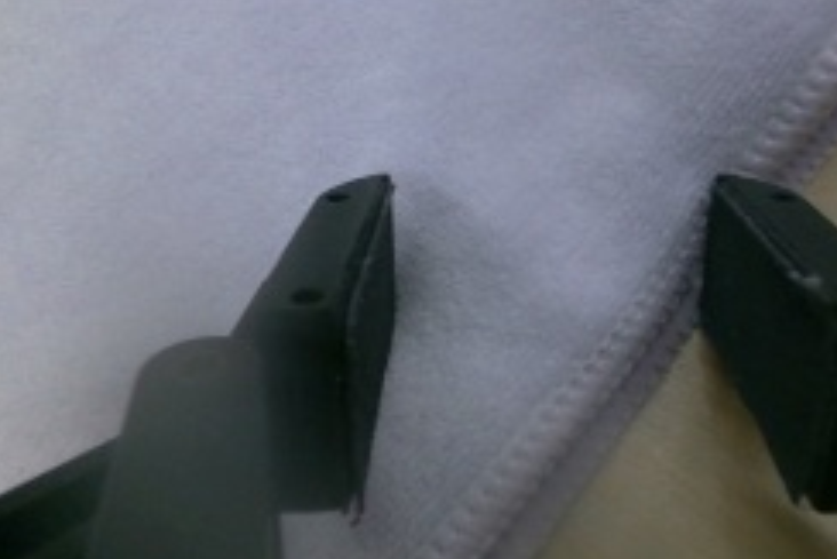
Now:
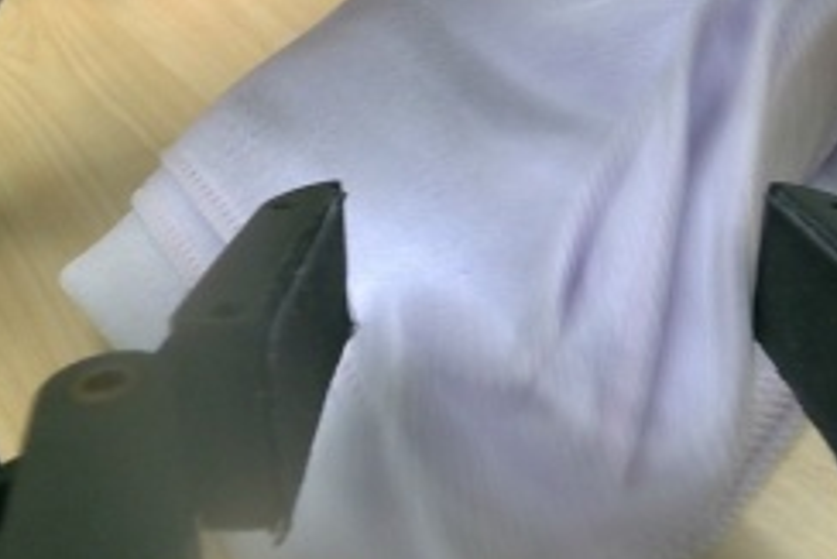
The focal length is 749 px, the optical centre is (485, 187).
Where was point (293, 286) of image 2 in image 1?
on the gripper
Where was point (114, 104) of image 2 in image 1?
out of view
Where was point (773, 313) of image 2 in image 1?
on the gripper
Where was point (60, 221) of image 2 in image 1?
out of view
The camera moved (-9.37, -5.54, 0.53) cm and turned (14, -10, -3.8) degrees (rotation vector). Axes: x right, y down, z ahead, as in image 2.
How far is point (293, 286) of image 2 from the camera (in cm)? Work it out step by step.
In image 1: it moves with the camera, so can't triangulate
Depth: about 7.6 cm
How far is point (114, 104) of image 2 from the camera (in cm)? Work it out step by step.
In image 1: out of view, so can't triangulate
Depth: about 28.8 cm
